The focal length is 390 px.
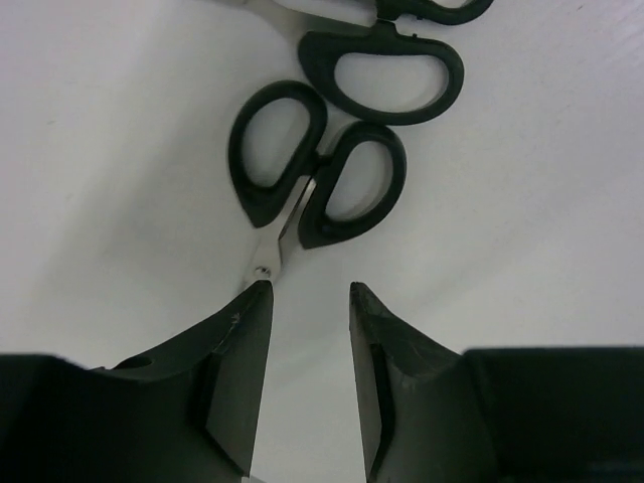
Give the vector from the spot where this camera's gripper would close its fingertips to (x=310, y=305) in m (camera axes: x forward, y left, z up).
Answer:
(0.054, 0.002, -0.014)

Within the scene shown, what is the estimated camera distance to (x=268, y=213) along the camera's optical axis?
0.166 m

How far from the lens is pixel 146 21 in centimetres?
12.9

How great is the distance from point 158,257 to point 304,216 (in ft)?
0.278

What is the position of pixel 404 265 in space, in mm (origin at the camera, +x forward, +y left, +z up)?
(178, -36, -8)

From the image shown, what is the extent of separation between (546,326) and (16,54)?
25.0 centimetres

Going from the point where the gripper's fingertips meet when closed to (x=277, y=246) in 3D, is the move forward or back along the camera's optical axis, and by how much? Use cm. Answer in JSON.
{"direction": "forward", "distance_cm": 3.0}

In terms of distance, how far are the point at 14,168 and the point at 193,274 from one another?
9.2 centimetres

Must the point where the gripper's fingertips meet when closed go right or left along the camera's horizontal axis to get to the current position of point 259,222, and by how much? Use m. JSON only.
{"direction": "left", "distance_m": 0.023}

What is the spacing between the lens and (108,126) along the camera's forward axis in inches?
6.12

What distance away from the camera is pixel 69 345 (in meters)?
0.265

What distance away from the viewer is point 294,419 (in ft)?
0.924

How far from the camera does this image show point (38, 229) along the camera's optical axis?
19.8 cm

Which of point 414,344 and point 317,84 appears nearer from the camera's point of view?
point 414,344

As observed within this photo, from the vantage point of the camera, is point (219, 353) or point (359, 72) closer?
point (219, 353)

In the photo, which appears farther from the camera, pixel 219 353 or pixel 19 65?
pixel 19 65

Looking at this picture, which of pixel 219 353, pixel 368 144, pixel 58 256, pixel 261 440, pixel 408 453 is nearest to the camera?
pixel 408 453

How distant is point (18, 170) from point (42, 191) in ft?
0.041

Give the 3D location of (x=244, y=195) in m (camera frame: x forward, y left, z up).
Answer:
(0.161, 0.033, 0.021)

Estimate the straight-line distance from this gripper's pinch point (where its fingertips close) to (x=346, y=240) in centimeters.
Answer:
3.1

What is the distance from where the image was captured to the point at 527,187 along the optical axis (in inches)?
5.76

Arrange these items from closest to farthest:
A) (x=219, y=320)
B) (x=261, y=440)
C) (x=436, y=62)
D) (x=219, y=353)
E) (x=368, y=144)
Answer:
(x=219, y=353) < (x=219, y=320) < (x=436, y=62) < (x=368, y=144) < (x=261, y=440)

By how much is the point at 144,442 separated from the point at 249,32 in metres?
0.121

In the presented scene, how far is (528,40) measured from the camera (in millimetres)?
117

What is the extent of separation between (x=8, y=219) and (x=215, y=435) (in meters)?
0.191

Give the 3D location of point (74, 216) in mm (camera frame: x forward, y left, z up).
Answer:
(189, 121, 15)

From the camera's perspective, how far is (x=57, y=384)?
3.7cm
